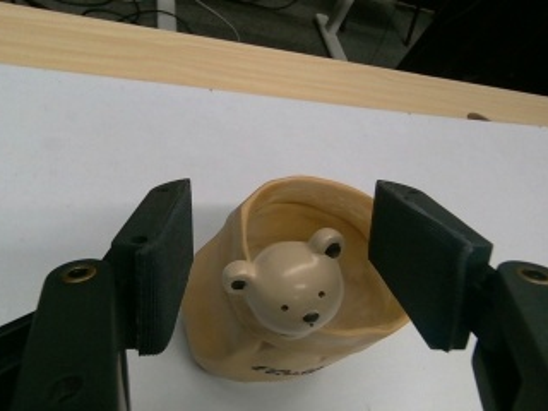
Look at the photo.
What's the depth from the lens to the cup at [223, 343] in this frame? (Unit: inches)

5 inches

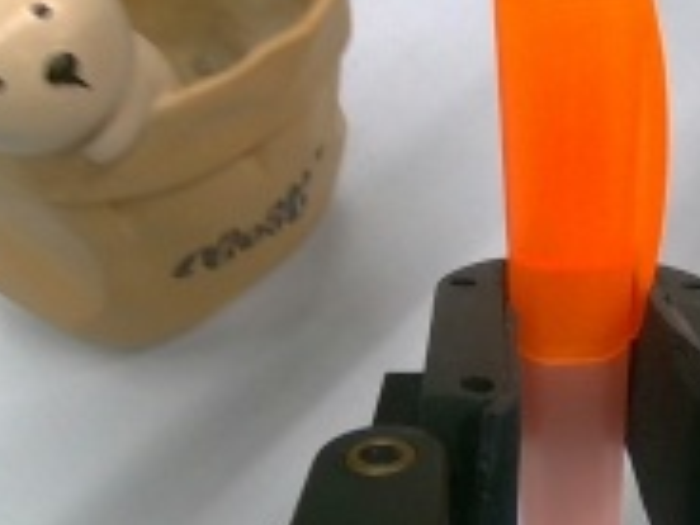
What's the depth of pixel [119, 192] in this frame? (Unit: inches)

6 inches

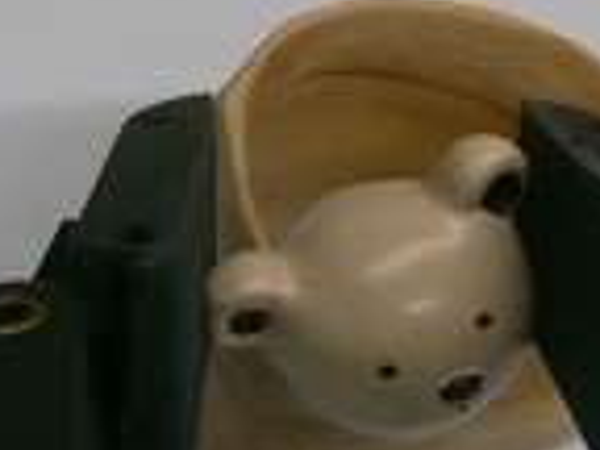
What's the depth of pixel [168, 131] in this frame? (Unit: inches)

4 inches

